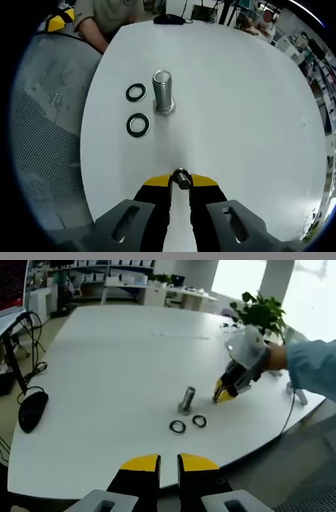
From the camera, how far is the potted plant at pixel <260, 315> (mm)? 835 mm
Find the distance between the stud at pixel <186, 400> and the camera. (in mm) 355 mm
depth of the black mouse at pixel <32, 409>
(in mm) 256 mm
Let me check the distance from pixel <221, 325> to the potted plant at pixel <260, 315>. (in mm) 324 mm
What's the distance from my viewpoint to pixel <88, 297> (mm)? 4292 mm
How long would a straight line from pixel <52, 491> to pixel <82, 449> be (mm)? 110 mm
I'd like the distance from the camera to pixel <247, 272>. (in mm) 2603 mm
